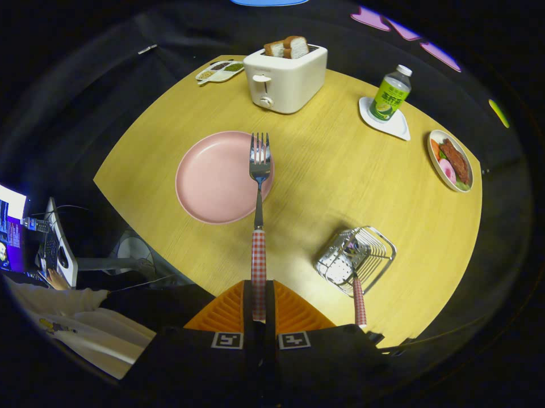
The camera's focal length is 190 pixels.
### What depth would a depth sensor at the camera report for the white rounded-triangle coaster at (393, 126), in millimeters? No need to be exact. Return JSON.
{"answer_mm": 359}

### Guess how far the plate at (211, 178) is from the lens. (in millimeters) No need to be exact. Return JSON.
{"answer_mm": 356}

### Say whether pixel (164, 94) sits closer to the lens than pixel (392, 117) does. Return JSON.
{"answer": false}

